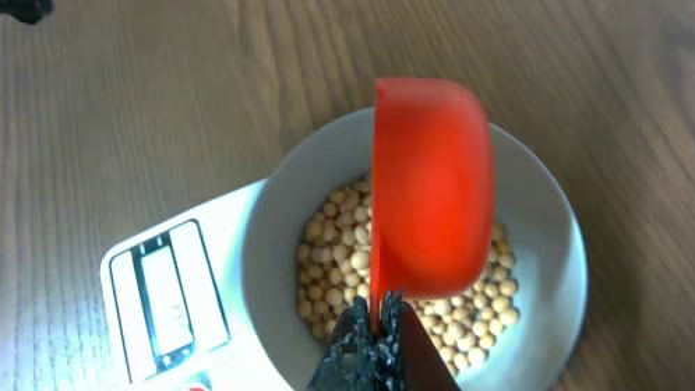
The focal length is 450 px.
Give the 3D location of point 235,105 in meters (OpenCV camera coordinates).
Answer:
(-0.071, -0.057, 0.288)

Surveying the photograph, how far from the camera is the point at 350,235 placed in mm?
193

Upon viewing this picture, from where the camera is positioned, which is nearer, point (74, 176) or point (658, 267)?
point (658, 267)

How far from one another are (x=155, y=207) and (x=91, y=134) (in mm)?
73

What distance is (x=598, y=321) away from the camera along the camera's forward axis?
0.719 feet

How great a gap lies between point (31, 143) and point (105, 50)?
78 mm

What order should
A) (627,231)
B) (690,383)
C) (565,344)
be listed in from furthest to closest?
1. (627,231)
2. (690,383)
3. (565,344)

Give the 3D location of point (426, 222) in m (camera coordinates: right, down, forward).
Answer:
(0.018, 0.006, 0.104)

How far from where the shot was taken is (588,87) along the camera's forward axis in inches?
10.30

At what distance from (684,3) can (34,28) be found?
1.462 feet

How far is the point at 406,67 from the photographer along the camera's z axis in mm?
282

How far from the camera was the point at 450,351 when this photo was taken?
0.181 m

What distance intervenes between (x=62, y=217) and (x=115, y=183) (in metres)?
0.036

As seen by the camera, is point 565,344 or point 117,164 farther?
point 117,164

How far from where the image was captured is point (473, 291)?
0.616 feet

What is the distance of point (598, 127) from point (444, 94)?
181 mm

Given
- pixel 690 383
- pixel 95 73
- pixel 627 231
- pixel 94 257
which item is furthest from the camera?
pixel 95 73

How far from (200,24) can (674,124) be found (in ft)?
1.005

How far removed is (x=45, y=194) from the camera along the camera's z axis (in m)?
0.283

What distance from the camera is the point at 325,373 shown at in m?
0.074

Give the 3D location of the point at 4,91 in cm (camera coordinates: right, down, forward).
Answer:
(-23.5, -7.2, 31.6)

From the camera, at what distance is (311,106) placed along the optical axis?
0.281 meters

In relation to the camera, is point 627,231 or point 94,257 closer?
point 627,231
